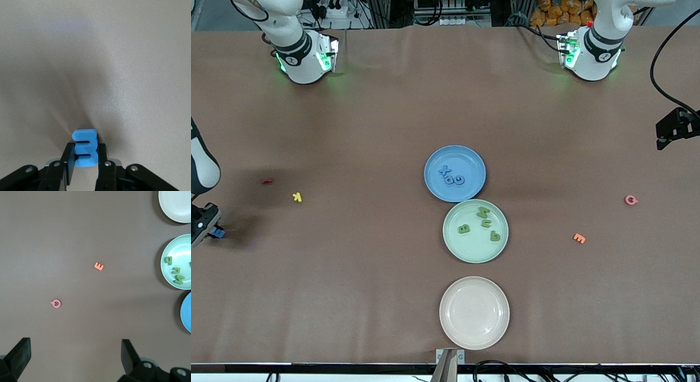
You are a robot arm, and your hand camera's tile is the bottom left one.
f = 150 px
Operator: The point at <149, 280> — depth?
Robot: Its depth is about 59.8 centimetres.
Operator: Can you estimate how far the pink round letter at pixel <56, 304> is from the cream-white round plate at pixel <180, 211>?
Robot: It's about 57.1 centimetres.
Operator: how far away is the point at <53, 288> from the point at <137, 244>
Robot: ~35.6 centimetres
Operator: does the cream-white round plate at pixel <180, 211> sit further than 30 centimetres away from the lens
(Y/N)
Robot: Y
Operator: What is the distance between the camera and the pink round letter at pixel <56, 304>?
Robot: I'd estimate 59.3 centimetres.
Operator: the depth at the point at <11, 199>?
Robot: 55.0 centimetres.
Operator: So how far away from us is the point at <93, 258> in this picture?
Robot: Maybe 58.3 centimetres.
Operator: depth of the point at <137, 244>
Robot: About 58.3 centimetres.
